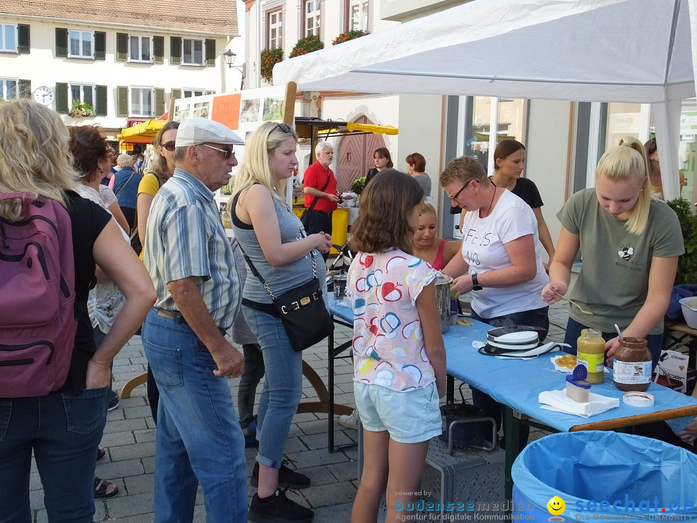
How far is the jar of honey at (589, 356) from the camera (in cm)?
244.4
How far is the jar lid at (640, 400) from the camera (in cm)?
224.6
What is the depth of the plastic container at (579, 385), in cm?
224.0
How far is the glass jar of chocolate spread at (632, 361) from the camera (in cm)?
233.0
